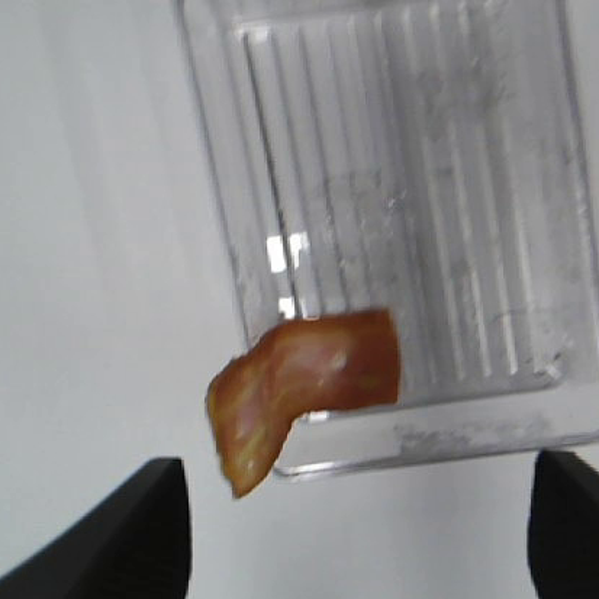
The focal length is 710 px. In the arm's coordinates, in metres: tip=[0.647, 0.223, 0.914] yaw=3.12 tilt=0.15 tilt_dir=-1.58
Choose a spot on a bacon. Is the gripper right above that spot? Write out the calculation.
Bacon: at (337, 361)
Where the gripper would land: (348, 298)
Gap right in the picture ≈ -0.004 m
Gap up in the picture ≈ -0.026 m
Picture right, in the arm's axes = (cos(yaw), sin(yaw)) = (cos(3.12), sin(3.12)) = (-1.000, 0.022)
Picture up, in the arm's axes = (-sin(yaw), cos(yaw)) = (-0.022, -1.000)
Move = gap right * picture right + gap up * picture up = -0.004 * (-1.000, 0.022) + (-0.026) * (-0.022, -1.000) = (0.005, 0.026) m
New position = tip + move = (0.647, 0.223) + (0.005, 0.026) = (0.652, 0.249) m
Length of the move = sqrt(0.005^2 + 0.026^2) = 0.026 m
Lined up (within 0.02 m)? 0.026 >= 0.02, so no
